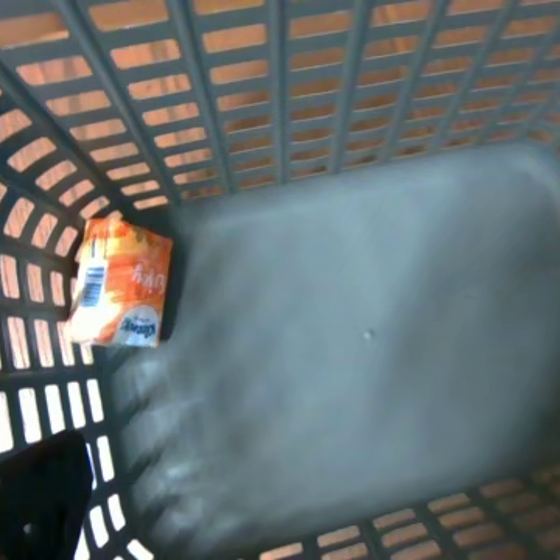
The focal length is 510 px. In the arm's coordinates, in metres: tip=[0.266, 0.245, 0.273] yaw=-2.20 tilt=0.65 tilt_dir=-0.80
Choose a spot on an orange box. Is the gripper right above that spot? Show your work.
Orange box: pixel (119, 296)
Spot straight below the gripper: (280, 398)
Offset right in the picture ~ -0.099 m
Offset up in the picture ~ 0.061 m
Picture right, in the arm's axes = (cos(yaw), sin(yaw)) = (cos(-2.20), sin(-2.20)) = (-0.589, -0.808)
Picture up, in the arm's axes = (-sin(yaw), cos(yaw)) = (0.808, -0.589)
Move = offset right * picture right + offset up * picture up = -0.099 * (-0.589, -0.808) + 0.061 * (0.808, -0.589) = (0.108, 0.044) m
Goal = tip + move = (0.266, 0.245) + (0.108, 0.044) = (0.374, 0.289) m
Distance to move = sqrt(0.108**2 + 0.044**2) = 0.117 m
Lined up (within 0.02 m)? 0.117 >= 0.02, so no
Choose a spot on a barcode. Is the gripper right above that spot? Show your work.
Barcode: pixel (98, 271)
Spot straight below the gripper: (280, 398)
Offset right in the picture ~ -0.111 m
Offset up in the picture ~ 0.075 m
Picture right, in the arm's axes = (cos(yaw), sin(yaw)) = (cos(-2.20), sin(-2.20)) = (-0.589, -0.808)
Picture up, in the arm's axes = (-sin(yaw), cos(yaw)) = (0.808, -0.589)
Move = offset right * picture right + offset up * picture up = -0.111 * (-0.589, -0.808) + 0.075 * (0.808, -0.589) = (0.126, 0.046) m
Goal = tip + move = (0.266, 0.245) + (0.126, 0.046) = (0.392, 0.291) m
Distance to move = sqrt(0.126**2 + 0.046**2) = 0.134 m
Lined up (within 0.02 m)? 0.134 >= 0.02, so no
